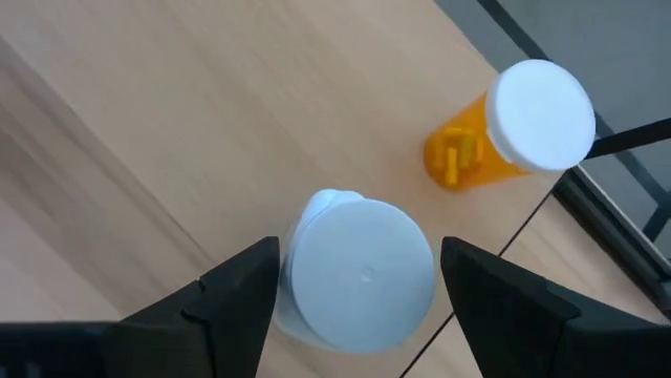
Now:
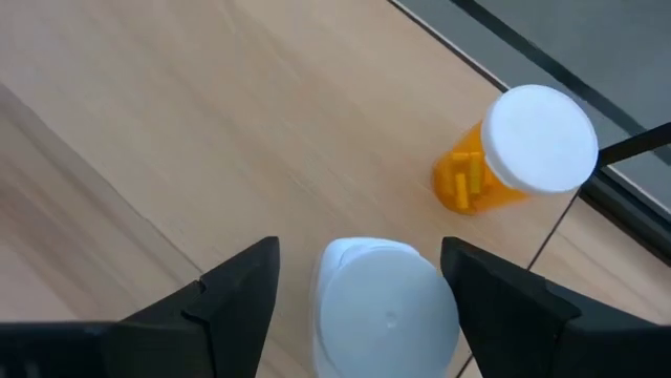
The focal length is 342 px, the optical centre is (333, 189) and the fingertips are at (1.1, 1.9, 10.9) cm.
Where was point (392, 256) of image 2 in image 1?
[379, 211]
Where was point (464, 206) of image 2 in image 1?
[453, 181]
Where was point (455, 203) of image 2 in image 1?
[444, 177]
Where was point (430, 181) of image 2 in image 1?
[420, 155]
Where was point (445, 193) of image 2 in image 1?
[435, 167]
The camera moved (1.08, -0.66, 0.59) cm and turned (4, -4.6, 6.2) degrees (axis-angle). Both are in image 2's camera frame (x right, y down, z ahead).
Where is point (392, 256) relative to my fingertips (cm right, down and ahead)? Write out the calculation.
Same point in image 1: (379, 211)
Lens distortion: small
Without the rotation = (379, 211) rotated by (-4, 4.6, -6.2) degrees = (411, 229)
Parallax in y = 229 − 256 = -27 px
Pixels from centre = 229 − 189 = 40 px
Depth = (focal length × move down − pixels from centre × move ahead) ÷ parallax = (342 × (-0.66) − 40 × 0.59) ÷ (-27) = (-225.72 − 23.6) ÷ (-27) = -249.32 ÷ (-27) = 9.2 cm
Right of the camera = (x − centre x) × depth ÷ focal length = (392 − 333) × 9.2 ÷ 342 = 1.6 cm
Down from the camera = (y − centre y) × depth ÷ focal length = (256 − 189) × 9.2 ÷ 342 = 1.8 cm
Offset = (right, down, depth) − fingertips = (1.6, 1.8, 9.2) − (1.1, 1.9, 10.9) = (0.5, -0.1, -1.7) cm
Between the fingers? yes
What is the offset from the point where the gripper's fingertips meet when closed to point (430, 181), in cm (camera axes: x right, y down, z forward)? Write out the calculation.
Same point in image 1: (420, 155)
Lens distortion: small
Without the rotation = (420, 155) rotated by (-4, 4.6, -6.2) degrees = (446, 168)
Parallax in x = 446 − 430 = 16 px
Pixels from centre = 446 − 333 = 113 px
Depth = (focal length × move right − pixels from centre × move ahead) ÷ parallax = (342 × 1.08 − 113 × 0.59) ÷ 16 = (369.36 − 66.67) ÷ 16 = 302.69 ÷ 16 = 18.9 cm
Right of the camera = (x − centre x) × depth ÷ focal length = (430 − 333) × 18.9 ÷ 342 = 5.4 cm
Down from the camera = (y − centre y) × depth ÷ focal length = (181 − 189) × 18.9 ÷ 342 = -0.4 cm
Offset = (right, down, depth) − fingertips = (5.4, -0.4, 18.9) − (1.1, 1.9, 10.9) = (4.3, -2.3, 8.0) cm
Between the fingers? no
